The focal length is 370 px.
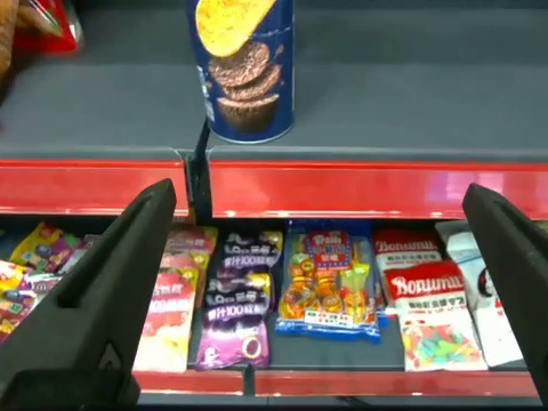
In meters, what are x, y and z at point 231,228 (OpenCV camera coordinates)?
(-0.080, 0.046, 0.721)

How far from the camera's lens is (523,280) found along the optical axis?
0.092m

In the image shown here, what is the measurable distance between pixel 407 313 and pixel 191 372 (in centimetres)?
34.2

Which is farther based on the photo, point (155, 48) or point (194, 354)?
point (194, 354)

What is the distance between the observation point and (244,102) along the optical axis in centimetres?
24.7

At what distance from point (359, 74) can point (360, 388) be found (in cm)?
45.5

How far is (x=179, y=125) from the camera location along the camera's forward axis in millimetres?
289

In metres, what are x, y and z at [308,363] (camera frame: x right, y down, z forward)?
(0.053, 0.237, 0.554)

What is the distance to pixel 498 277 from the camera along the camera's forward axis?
0.104 metres

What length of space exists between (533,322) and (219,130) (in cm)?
22.4

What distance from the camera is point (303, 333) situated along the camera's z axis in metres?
0.571

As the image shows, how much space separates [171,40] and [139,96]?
103mm

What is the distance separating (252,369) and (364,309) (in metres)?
0.193

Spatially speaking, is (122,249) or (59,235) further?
(59,235)

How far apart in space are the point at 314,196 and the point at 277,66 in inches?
3.50

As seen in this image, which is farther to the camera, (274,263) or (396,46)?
(274,263)

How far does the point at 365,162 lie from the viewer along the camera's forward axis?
10.06 inches

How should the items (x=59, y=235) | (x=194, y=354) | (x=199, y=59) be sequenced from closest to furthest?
(x=199, y=59)
(x=194, y=354)
(x=59, y=235)

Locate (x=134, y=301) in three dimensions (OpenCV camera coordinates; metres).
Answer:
(-0.035, 0.024, 0.096)

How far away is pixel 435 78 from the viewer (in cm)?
33.1

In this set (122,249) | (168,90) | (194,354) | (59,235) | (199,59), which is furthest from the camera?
(59,235)

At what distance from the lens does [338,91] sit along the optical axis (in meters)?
0.315

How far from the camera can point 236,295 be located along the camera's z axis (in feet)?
2.050
